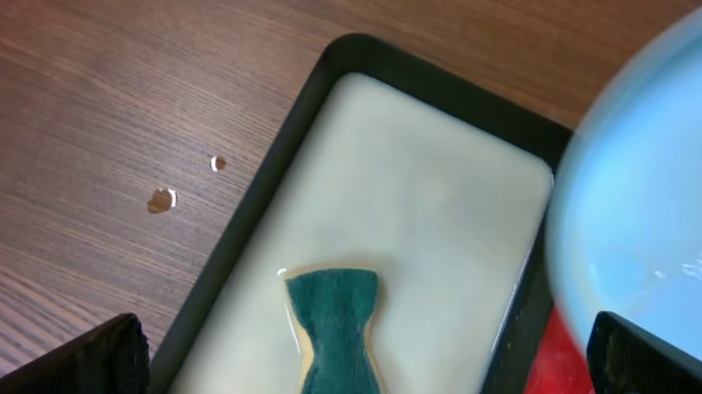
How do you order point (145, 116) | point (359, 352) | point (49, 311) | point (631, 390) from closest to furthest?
point (631, 390) < point (359, 352) < point (49, 311) < point (145, 116)

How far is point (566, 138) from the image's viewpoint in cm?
27.6

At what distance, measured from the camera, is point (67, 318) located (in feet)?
0.910

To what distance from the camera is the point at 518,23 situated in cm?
33.6

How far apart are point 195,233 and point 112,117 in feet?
0.330

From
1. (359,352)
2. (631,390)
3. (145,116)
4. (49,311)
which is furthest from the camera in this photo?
(145,116)

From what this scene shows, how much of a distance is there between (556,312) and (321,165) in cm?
18.4

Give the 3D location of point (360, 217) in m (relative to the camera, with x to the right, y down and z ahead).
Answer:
(0.007, 0.013, 0.295)

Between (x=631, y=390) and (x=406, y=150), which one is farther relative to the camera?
(x=406, y=150)

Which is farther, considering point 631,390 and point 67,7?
point 67,7

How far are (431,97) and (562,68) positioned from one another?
11.4cm

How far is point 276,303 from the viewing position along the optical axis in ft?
0.925

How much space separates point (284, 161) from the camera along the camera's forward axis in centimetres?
28.8

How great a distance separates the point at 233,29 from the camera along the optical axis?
1.064 ft

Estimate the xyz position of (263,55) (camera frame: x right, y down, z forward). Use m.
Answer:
(-0.063, -0.103, 0.321)

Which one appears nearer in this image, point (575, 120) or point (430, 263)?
point (430, 263)

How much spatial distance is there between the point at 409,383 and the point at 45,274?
23.6 centimetres

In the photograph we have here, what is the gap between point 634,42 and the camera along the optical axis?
0.337 m

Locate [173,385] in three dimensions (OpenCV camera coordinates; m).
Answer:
(-0.105, 0.111, 0.269)

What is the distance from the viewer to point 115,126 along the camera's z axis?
305 millimetres

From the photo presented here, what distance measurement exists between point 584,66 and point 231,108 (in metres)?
0.268

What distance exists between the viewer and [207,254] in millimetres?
289

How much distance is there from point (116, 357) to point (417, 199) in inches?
9.13
